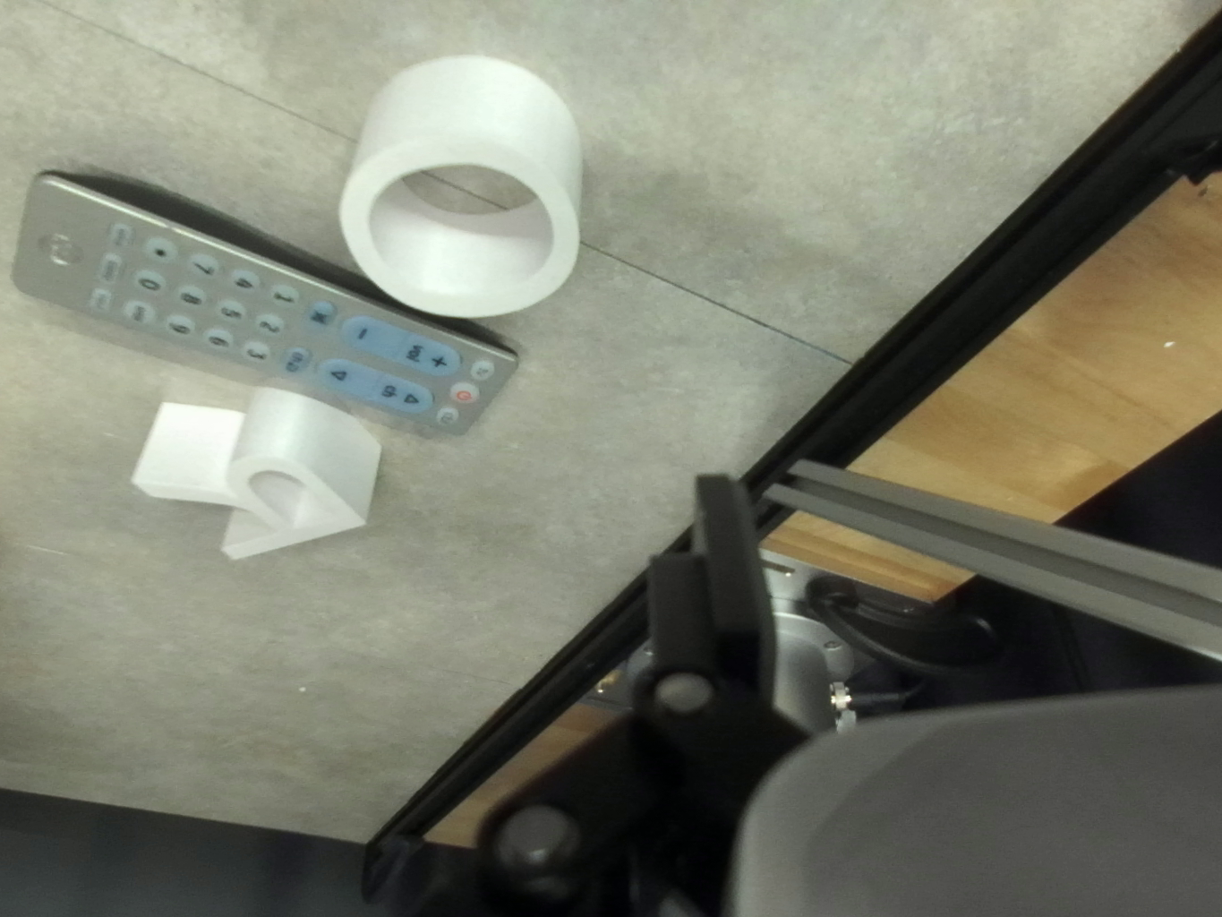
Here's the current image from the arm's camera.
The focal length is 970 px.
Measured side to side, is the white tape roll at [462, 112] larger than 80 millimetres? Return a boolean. false
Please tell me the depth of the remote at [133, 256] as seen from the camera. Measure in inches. 11.4 inches
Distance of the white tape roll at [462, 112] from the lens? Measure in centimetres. 25.3 centimetres
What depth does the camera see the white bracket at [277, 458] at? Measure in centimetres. 34.5 centimetres
